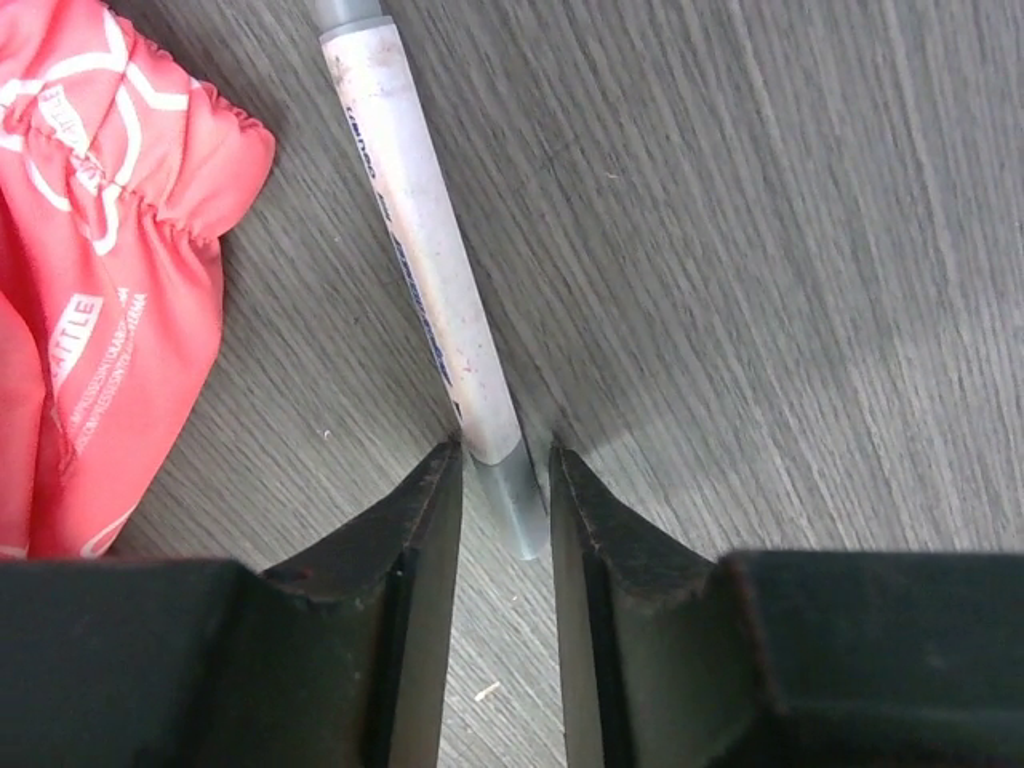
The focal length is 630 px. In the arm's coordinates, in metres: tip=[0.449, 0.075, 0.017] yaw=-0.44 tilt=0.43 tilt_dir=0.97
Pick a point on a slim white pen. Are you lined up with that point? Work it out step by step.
Slim white pen: at (360, 40)
Spot straight below the gripper: (503, 457)
Error right in the image ≈ -0.024 m
Error up in the image ≈ 0.086 m
Image right, in the arm's axes = (cos(yaw), sin(yaw)) = (cos(-0.44), sin(-0.44)) = (0.905, -0.426)
Image up, in the arm's axes = (-sin(yaw), cos(yaw)) = (0.426, 0.905)
Move = error right × image right + error up × image up = -0.024 × (0.905, -0.426) + 0.086 × (0.426, 0.905) = (0.015, 0.088) m
New position = tip + move = (0.449, 0.075) + (0.015, 0.088) = (0.464, 0.163) m
Length of the move = √(0.015² + 0.088²) = 0.089 m
Lined up (within 0.02 m)? 0.089 ≥ 0.02, so no
